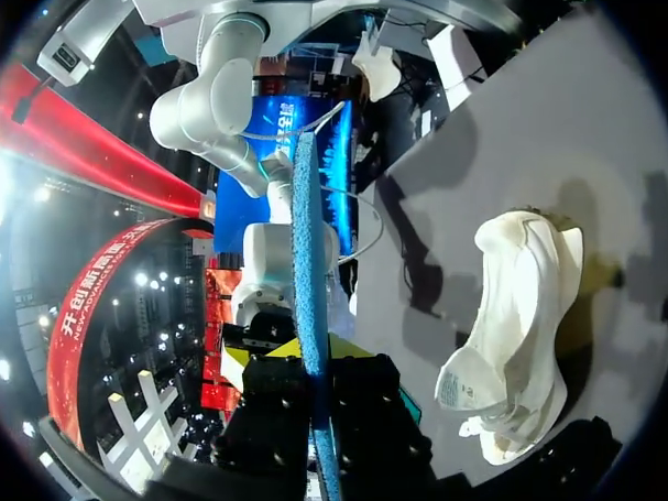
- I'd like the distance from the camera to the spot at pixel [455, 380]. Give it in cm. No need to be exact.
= 15
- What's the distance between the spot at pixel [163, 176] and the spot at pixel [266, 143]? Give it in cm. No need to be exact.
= 388
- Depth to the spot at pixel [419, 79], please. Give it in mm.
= 1599
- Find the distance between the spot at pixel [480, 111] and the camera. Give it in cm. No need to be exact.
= 26
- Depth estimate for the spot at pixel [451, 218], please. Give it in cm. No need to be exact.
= 37
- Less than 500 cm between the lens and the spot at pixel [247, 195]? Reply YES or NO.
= YES
